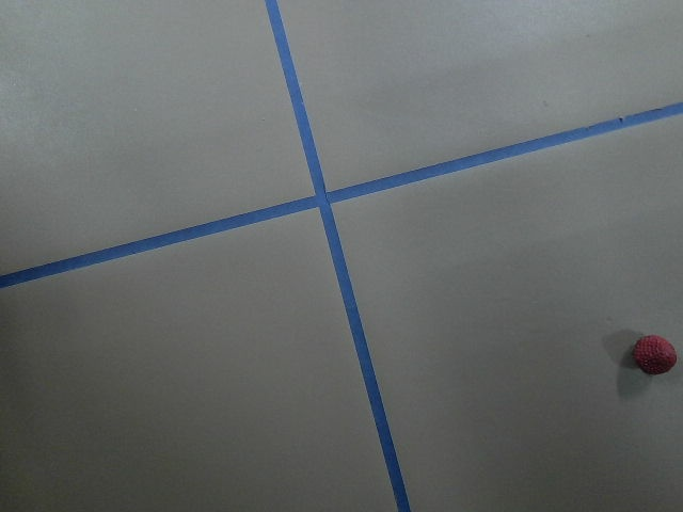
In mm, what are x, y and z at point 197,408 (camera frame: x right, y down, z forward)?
(-117, 122, 405)

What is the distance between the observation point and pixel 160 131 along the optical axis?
1.371ft

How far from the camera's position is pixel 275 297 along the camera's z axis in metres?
0.411

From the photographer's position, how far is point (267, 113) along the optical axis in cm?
42.0

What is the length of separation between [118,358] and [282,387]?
136mm

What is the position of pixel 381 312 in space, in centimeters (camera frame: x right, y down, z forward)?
(3.3, 4.4, 41.2)

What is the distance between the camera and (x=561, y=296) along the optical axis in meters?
0.416

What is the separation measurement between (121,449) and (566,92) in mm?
477

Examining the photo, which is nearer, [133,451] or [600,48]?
[133,451]

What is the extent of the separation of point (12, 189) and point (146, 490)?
10.71 inches

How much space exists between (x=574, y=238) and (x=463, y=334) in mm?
125

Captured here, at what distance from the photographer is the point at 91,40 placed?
0.422 meters

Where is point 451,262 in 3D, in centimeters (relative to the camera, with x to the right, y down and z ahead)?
(9.2, 0.3, 41.6)

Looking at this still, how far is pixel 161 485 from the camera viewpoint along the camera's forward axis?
1.315 ft

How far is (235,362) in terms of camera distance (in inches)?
16.05

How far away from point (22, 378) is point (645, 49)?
1.951ft

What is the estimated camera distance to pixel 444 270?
41.5 centimetres

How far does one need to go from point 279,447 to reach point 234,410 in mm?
47

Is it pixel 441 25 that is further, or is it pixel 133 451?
pixel 441 25

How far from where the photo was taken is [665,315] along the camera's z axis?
16.38 inches
